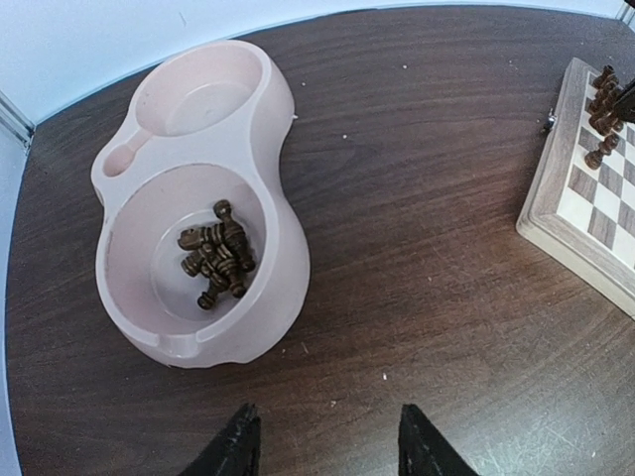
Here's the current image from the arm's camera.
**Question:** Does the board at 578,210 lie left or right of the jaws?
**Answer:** Right, as far as I can tell.

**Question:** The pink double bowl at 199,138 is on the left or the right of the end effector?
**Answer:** Left!

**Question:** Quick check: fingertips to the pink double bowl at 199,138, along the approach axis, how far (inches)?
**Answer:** Something like 7.0 inches.

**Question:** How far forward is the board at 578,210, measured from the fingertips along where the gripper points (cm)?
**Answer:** 15.3 centimetres from the fingertips.

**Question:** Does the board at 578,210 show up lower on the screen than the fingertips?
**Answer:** No.

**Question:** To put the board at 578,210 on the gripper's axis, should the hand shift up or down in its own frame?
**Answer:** It's up in the gripper's frame.

